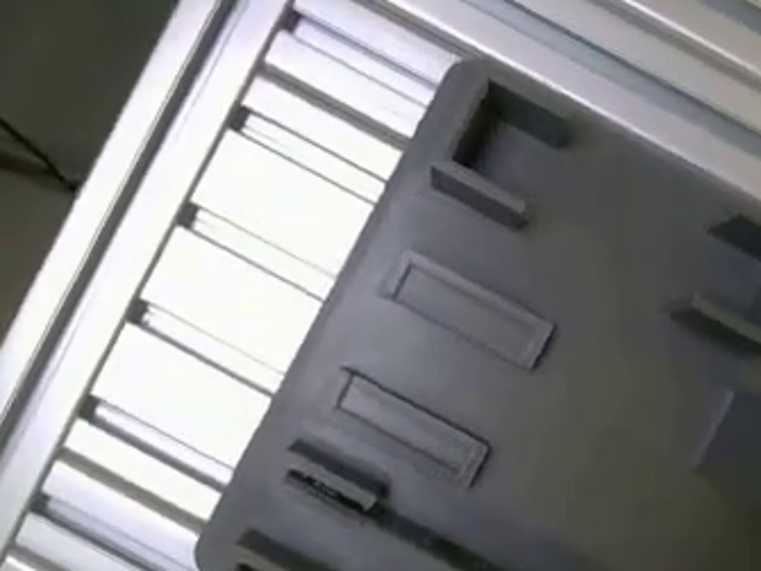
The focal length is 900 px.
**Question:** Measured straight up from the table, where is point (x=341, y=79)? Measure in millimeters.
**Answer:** Its height is 0 millimeters.

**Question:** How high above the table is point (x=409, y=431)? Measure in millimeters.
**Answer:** It's 17 millimeters up.

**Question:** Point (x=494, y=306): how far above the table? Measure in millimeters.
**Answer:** Its height is 19 millimeters.

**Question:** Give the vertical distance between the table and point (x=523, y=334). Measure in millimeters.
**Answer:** Its height is 16 millimeters.

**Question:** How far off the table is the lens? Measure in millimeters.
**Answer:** The camera is at 326 millimeters.

